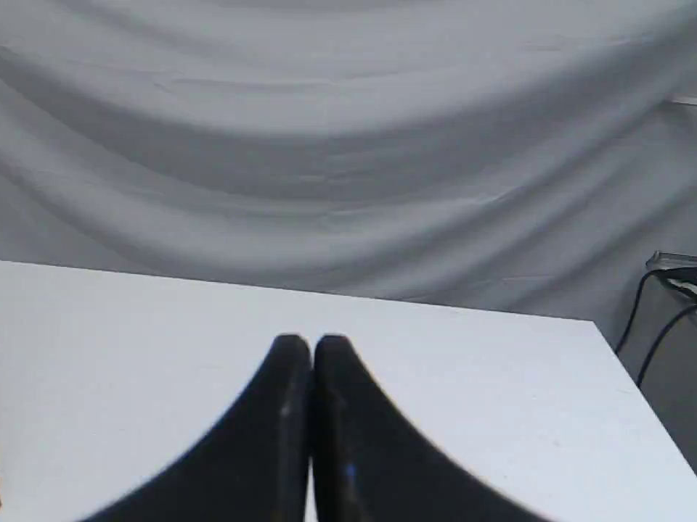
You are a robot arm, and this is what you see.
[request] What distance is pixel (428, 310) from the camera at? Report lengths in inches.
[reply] About 26.6in
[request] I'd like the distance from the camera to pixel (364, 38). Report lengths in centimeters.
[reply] About 100.8cm
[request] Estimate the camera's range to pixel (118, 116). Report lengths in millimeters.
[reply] About 1091mm
